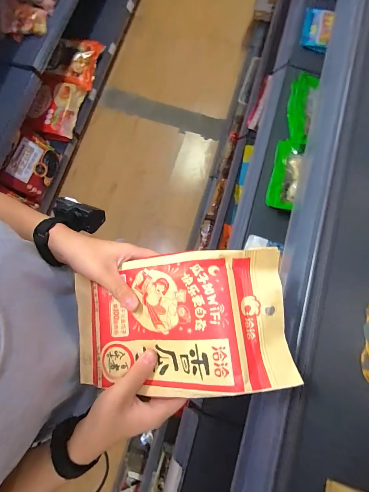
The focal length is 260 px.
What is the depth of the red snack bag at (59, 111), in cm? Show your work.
Opposite edges: (68, 82), (50, 139)
Real size ~ 31.0 cm
Size in pixels = sqrt((68 - 50)**2 + (139 - 82)**2) = 60 px
Depth = focal length * real size / size in pixels = 260 * 31.0 / 60 = 134.3 cm
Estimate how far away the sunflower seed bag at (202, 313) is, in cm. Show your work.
Opposite edges: (78, 332), (284, 315)
Real size ~ 21.1 cm
Size in pixels = sqrt((284 - 78)**2 + (332 - 315)**2) = 207 px
Depth = focal length * real size / size in pixels = 260 * 21.1 / 207 = 26.5 cm
